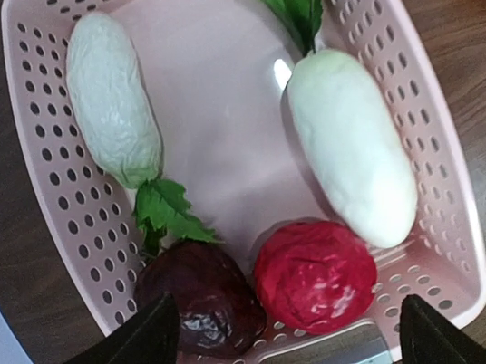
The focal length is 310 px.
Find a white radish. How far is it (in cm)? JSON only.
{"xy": [351, 156], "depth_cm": 15.6}
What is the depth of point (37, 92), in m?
0.14
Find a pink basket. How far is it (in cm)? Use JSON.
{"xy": [430, 124], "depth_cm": 13.7}
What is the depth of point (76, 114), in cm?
16.0
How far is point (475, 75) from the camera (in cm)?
20.6
